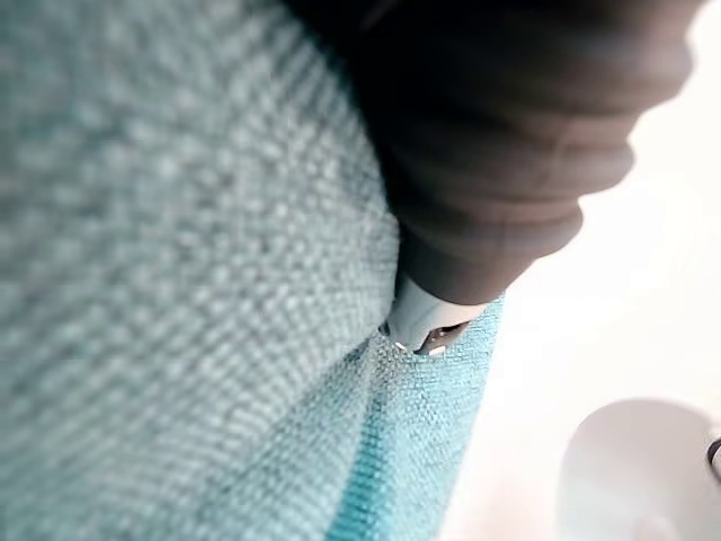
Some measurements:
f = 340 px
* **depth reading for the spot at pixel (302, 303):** 6.5 cm.
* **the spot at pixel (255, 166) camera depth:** 5.1 cm.
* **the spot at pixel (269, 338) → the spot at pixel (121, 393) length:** 2.2 cm.
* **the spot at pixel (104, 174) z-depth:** 4.1 cm.
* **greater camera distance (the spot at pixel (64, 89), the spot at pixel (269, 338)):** The spot at pixel (269, 338).
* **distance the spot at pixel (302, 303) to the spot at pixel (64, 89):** 4.3 cm.
